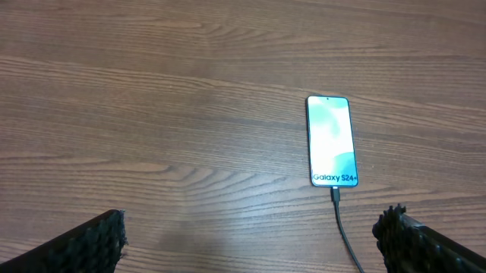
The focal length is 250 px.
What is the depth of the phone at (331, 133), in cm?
43.5
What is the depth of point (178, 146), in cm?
39.3
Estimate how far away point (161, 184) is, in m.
0.373
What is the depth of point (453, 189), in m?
0.404
